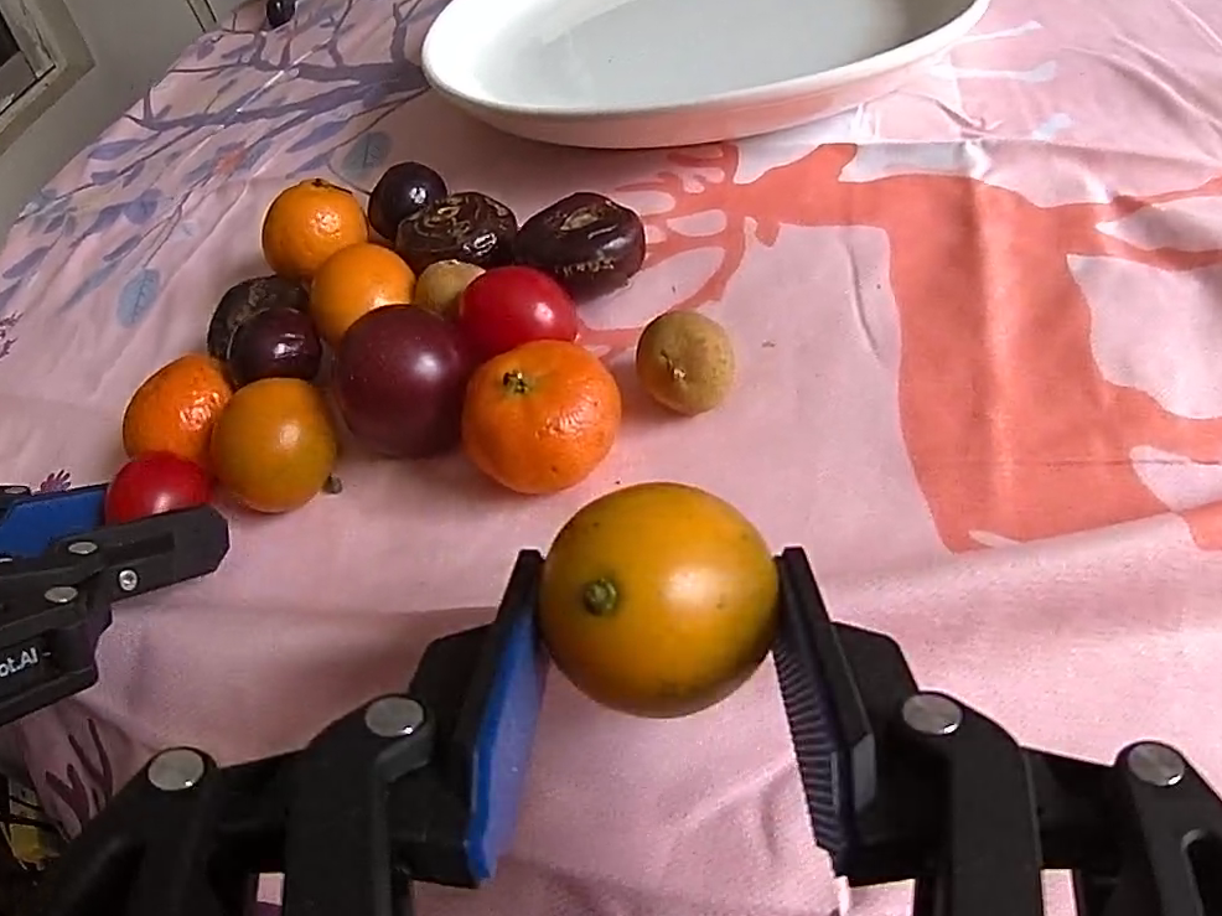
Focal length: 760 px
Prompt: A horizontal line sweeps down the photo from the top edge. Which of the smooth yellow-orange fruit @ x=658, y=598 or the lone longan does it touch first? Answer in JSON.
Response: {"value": "the lone longan"}

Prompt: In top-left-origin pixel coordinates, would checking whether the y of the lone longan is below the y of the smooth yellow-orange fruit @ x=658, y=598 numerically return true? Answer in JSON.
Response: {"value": "yes"}

